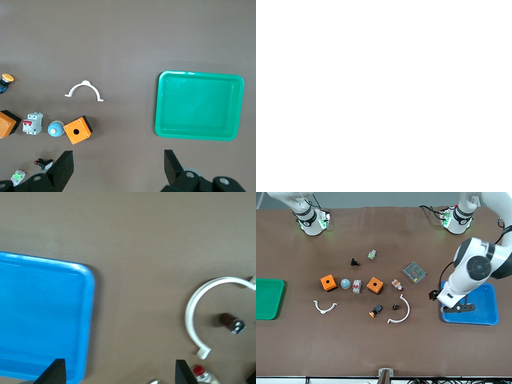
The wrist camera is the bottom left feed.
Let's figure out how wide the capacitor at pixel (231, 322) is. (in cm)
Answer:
2.5 centimeters, roughly.
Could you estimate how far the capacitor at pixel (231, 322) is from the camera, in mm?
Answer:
The capacitor at pixel (231, 322) sits about 349 millimeters away.
